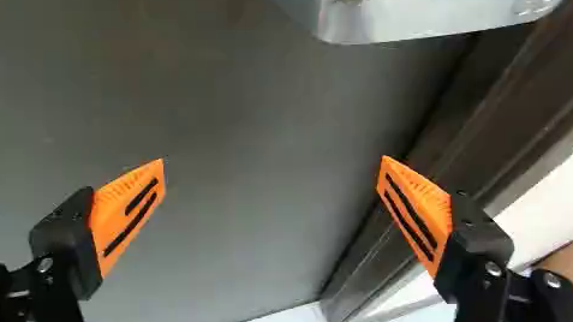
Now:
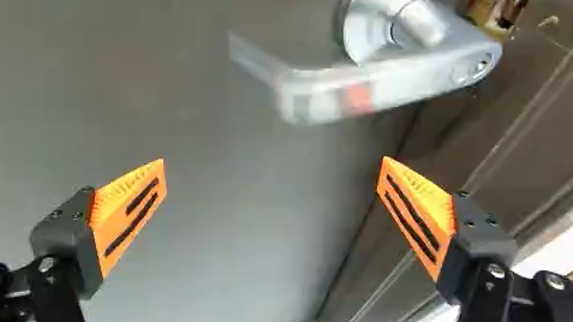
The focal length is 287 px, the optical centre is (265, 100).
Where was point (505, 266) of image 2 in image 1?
on the gripper
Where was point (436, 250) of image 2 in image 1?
on the gripper
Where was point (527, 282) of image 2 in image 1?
on the gripper
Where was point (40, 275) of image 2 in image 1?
on the gripper
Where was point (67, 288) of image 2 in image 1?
on the gripper
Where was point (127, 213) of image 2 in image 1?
on the gripper
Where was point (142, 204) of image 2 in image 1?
on the gripper
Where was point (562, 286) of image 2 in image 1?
on the gripper
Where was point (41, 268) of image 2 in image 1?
on the gripper
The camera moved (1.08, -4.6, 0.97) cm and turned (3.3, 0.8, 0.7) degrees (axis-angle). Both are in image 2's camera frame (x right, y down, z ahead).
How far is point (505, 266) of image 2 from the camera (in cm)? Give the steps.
In image 1: it moves with the camera, so can't triangulate
Estimated depth ~ 10.8 cm
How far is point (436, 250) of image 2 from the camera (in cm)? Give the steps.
In image 1: it moves with the camera, so can't triangulate
Estimated depth ~ 12.2 cm
